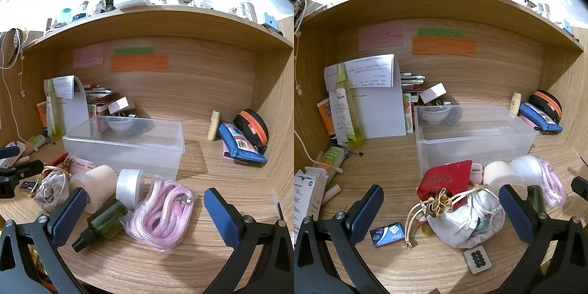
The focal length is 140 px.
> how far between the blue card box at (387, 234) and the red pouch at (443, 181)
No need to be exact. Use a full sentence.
In the real scene, the blue card box at (387, 234) and the red pouch at (443, 181) are separated by 4 inches, point to point.
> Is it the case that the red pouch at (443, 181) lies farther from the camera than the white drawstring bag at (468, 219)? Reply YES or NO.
YES.
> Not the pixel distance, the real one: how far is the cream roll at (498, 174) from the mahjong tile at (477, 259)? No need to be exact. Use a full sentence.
In the real scene, the cream roll at (498, 174) and the mahjong tile at (477, 259) are separated by 5 inches, point to point.
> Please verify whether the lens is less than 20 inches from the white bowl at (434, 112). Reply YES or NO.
YES.
